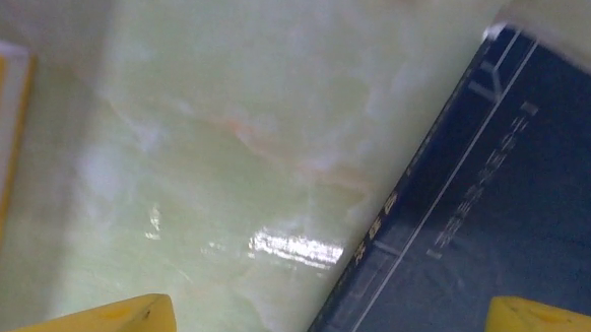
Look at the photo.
shift to point the jaws at the blue book at x=520, y=199: right: 5.2 cm; up: 1.1 cm
distance from camera to the yellow book at x=16, y=60: 9.4 cm
horizontal and vertical TCP correction for the yellow book at x=16, y=60: left: 7.5 cm; up: 4.9 cm
